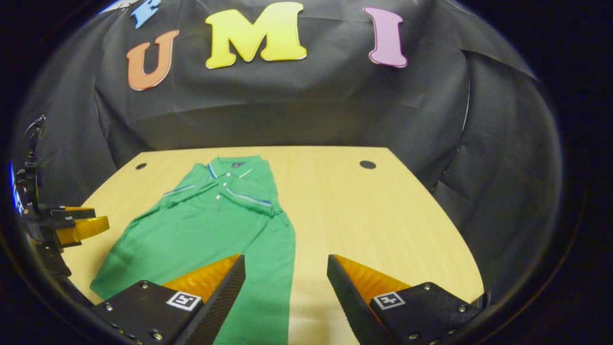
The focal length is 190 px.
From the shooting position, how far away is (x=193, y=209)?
1.155ft

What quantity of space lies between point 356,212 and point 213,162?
17.76 inches

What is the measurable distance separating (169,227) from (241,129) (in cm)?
46.0

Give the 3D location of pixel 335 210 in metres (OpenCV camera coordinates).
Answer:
(0.063, 0.092, 0.384)

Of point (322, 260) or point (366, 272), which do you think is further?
point (322, 260)

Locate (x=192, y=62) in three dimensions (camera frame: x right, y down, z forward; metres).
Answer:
(-0.397, -0.468, 0.460)

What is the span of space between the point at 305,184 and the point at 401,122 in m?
0.489

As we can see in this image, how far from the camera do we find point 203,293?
71 millimetres

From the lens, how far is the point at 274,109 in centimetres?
59.6

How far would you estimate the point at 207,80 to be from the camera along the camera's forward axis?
510 millimetres

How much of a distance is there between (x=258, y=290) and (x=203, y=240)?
15.2 cm

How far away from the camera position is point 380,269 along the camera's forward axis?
252 millimetres

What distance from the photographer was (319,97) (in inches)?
22.85

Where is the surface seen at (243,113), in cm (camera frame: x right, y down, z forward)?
(-21.5, -23.6, 59.4)

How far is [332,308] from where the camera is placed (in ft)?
0.629

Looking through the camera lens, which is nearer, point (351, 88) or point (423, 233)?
point (423, 233)

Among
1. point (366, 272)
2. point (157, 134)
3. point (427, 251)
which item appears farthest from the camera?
point (157, 134)

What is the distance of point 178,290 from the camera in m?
0.066

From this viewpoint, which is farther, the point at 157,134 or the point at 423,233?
the point at 157,134

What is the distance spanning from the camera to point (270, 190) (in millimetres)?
445

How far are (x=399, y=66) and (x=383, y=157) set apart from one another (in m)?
0.396

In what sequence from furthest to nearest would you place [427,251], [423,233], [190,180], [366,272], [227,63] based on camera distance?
[227,63], [190,180], [423,233], [427,251], [366,272]

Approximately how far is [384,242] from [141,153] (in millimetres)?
1025
